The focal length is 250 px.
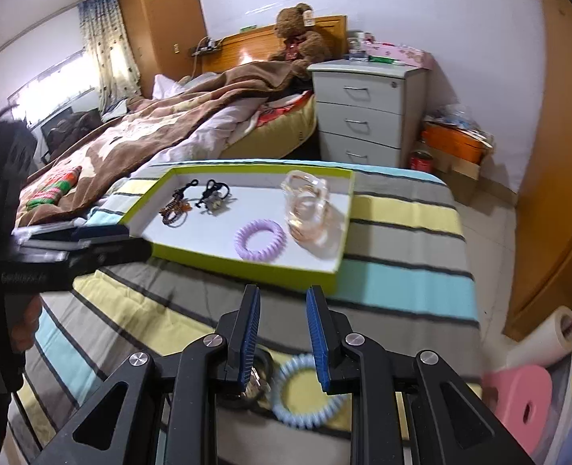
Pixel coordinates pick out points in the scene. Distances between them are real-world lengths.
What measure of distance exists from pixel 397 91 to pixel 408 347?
83.7cm

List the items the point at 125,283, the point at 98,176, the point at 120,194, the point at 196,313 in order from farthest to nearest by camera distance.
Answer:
the point at 98,176 → the point at 120,194 → the point at 125,283 → the point at 196,313

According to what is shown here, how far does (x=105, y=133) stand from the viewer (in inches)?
43.22

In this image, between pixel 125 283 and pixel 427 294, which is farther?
pixel 125 283

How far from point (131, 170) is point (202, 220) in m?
0.503

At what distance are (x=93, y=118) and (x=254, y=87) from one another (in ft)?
6.729

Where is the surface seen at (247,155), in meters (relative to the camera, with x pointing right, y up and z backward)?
(-0.139, 0.280, -0.862)

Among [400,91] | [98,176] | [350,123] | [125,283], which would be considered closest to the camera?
[125,283]

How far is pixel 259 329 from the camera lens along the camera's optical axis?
18.8 cm

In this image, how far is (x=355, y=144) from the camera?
95.9 centimetres

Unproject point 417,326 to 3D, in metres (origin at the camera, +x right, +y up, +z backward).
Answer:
(0.105, -0.075, -0.166)

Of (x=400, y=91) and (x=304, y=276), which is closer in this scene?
(x=304, y=276)

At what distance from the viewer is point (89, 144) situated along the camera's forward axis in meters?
1.278

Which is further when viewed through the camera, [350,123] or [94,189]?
[350,123]

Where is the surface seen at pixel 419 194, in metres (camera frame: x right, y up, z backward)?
(0.171, 0.048, -0.280)

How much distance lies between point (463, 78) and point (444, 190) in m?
1.037

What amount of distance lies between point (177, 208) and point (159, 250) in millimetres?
89

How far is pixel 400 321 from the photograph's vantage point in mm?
173

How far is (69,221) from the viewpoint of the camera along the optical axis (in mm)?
482

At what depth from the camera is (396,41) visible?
0.865 metres

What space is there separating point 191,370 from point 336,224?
0.727 ft

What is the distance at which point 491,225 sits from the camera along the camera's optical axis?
84.4 centimetres

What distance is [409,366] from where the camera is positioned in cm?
6.7
